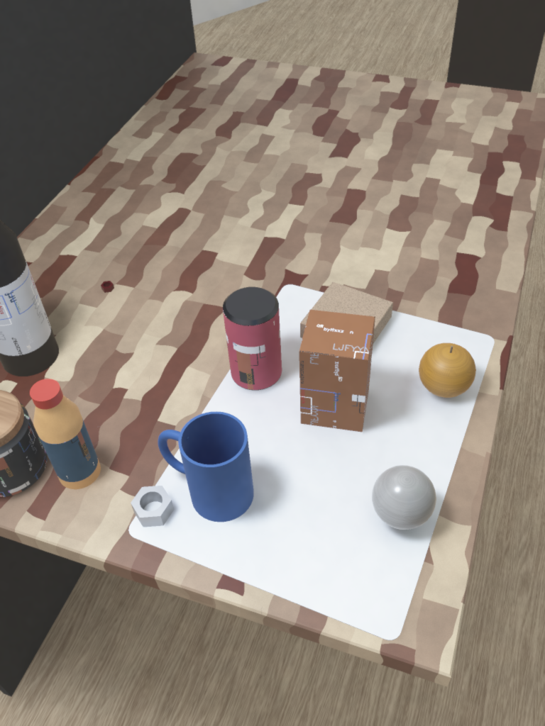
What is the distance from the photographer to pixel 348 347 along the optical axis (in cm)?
76.4

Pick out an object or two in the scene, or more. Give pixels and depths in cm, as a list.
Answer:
- nut (148, 498): 78.3 cm
- mug (213, 482): 71.3 cm

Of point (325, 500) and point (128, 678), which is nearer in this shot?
point (325, 500)

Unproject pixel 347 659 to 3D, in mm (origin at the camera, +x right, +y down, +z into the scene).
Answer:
(156, 617, 1473)

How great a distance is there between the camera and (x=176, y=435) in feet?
2.42

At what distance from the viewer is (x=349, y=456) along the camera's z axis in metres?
0.82

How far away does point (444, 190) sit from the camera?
1.18 m

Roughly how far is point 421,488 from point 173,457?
0.27 metres

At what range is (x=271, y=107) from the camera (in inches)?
54.94

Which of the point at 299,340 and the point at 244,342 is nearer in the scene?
the point at 244,342

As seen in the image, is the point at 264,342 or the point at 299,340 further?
the point at 299,340

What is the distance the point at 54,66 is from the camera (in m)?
1.13

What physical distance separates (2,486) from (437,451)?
19.39 inches

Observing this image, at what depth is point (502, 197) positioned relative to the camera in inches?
45.59

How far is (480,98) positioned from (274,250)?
60.9 centimetres

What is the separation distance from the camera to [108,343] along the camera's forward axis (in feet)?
3.17

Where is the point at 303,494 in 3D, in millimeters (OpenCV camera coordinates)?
(34, 147, 789)

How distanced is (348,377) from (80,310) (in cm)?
43.9
